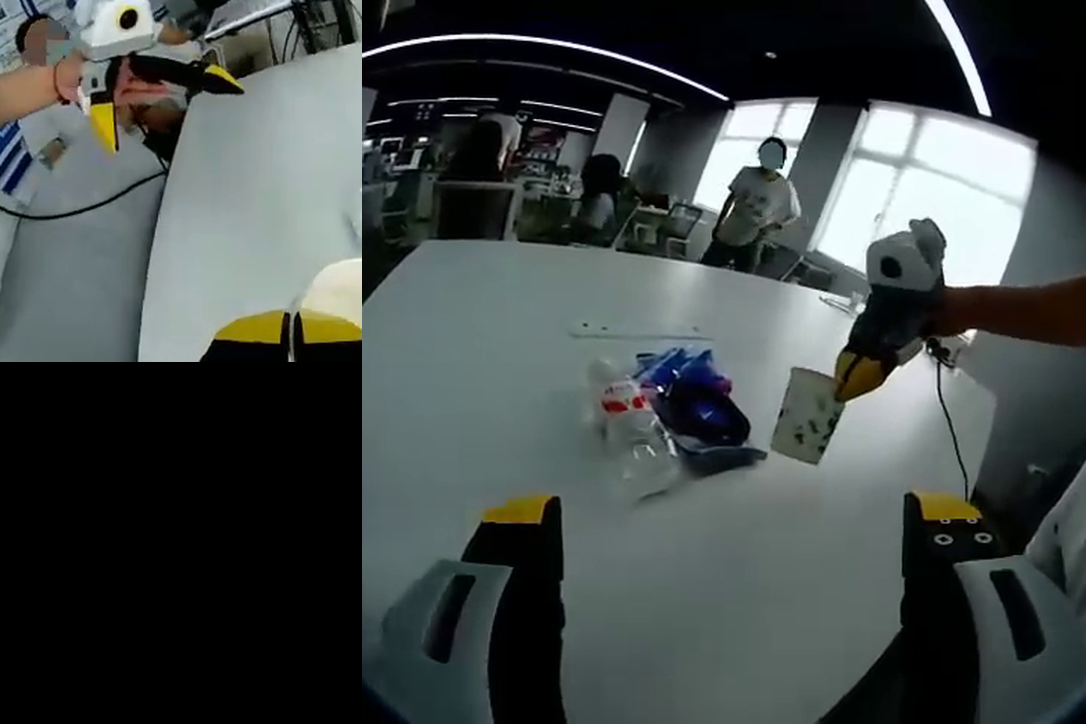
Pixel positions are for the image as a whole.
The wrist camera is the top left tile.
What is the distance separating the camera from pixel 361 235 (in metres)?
0.239

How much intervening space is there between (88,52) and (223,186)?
0.256m

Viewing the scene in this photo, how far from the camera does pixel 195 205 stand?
1.376 feet

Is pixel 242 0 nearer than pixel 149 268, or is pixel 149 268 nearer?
pixel 149 268

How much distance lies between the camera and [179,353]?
0.275 meters

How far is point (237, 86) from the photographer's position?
317 mm

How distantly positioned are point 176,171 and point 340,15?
1.896 feet

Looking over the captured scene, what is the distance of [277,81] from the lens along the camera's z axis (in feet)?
1.827

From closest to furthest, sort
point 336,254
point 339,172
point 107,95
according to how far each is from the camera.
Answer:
point 336,254
point 107,95
point 339,172

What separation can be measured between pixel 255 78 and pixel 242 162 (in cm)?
28.6

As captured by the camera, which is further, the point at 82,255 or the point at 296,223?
the point at 82,255

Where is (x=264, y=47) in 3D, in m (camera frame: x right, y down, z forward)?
(0.451, -0.802, 1.577)

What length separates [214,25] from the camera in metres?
0.586

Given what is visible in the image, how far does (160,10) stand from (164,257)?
14.032 feet

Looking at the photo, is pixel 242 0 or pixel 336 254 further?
pixel 242 0

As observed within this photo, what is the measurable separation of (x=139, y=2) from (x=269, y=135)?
0.936 feet

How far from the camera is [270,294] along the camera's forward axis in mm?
263

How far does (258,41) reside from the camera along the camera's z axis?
61.99 inches

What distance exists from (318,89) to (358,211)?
0.304m

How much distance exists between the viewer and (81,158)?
432 mm

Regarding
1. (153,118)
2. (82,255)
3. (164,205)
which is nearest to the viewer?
(82,255)

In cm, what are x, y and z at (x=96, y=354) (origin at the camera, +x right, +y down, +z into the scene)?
(-11.7, 19.5, 29.3)

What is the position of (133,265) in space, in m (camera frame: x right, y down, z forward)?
(-0.072, 0.117, 0.403)
